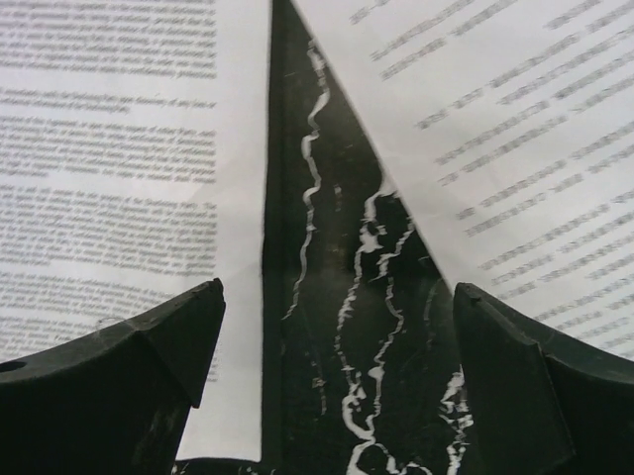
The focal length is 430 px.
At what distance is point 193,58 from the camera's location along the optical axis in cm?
19.8

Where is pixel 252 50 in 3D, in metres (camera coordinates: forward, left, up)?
(0.192, 0.028, 0.082)

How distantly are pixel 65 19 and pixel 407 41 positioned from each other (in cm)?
15.5

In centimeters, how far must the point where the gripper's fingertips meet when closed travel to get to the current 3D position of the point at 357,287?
6.1

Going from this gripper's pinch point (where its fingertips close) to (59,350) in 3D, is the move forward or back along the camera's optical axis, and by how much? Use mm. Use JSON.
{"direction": "back", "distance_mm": 60}

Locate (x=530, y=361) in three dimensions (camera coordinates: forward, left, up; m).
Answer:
(0.081, -0.042, -0.025)

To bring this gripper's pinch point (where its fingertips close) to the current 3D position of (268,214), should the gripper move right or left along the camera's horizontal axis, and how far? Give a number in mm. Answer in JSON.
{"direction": "left", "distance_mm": 29}

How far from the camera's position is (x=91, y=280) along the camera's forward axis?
0.24 m

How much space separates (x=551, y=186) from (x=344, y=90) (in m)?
0.10

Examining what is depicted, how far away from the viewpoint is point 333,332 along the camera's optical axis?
217 millimetres

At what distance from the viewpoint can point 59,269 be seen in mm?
240

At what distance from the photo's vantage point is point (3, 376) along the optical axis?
2.95 inches

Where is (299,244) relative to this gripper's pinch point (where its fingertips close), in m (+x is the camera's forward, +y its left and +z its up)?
(0.060, 0.014, 0.016)

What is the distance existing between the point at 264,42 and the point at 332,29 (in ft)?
0.10

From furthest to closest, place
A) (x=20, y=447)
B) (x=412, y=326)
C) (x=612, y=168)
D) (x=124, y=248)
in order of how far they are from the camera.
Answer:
(x=124, y=248) > (x=412, y=326) > (x=612, y=168) > (x=20, y=447)

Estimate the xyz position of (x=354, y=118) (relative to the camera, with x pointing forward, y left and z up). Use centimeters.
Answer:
(19.0, -1.7, 5.3)

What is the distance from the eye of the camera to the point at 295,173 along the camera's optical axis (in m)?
0.20

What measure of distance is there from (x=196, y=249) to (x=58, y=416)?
0.499 feet

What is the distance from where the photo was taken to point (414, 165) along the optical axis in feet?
0.62

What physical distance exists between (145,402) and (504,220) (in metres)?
0.16

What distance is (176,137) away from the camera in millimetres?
208

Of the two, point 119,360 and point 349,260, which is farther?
point 349,260

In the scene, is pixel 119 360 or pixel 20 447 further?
pixel 119 360

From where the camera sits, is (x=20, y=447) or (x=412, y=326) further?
(x=412, y=326)

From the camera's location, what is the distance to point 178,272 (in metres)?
0.22

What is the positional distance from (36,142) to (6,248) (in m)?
0.06

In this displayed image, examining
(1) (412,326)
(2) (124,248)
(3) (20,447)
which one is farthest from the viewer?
(2) (124,248)
